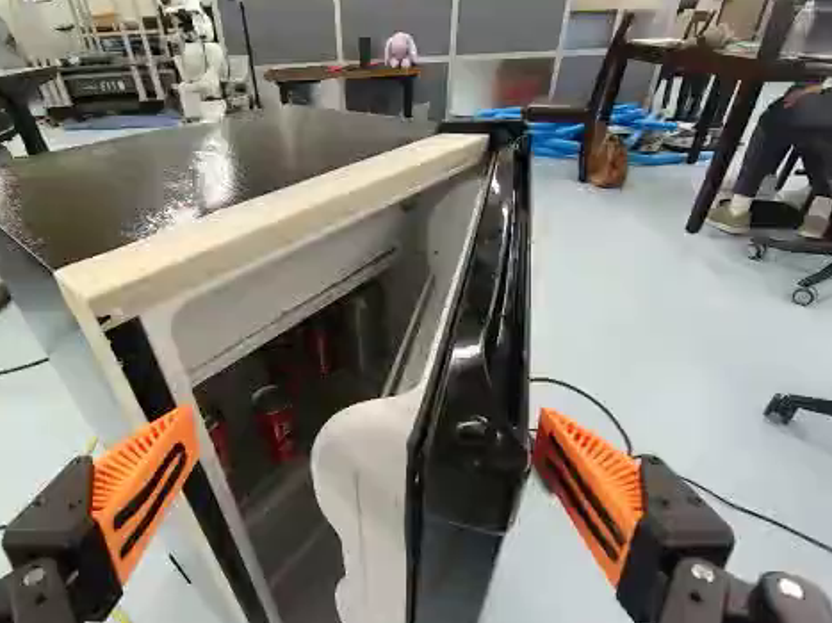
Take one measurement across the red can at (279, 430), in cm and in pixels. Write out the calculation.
True size ≈ 10.6 cm
Edges: (265, 387), (289, 458)
Apparent size = √((289 − 265)² + (458 − 387)²) = 75 px
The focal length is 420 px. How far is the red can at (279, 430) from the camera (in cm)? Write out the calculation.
Distance = focal length × true size / apparent size = 420 × 10.6 / 75 = 59.4 cm
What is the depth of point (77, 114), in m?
4.955
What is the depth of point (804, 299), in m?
1.590
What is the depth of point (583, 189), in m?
2.681
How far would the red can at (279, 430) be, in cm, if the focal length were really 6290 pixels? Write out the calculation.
Distance = focal length × true size / apparent size = 6290 × 10.6 / 75 = 889.0 cm
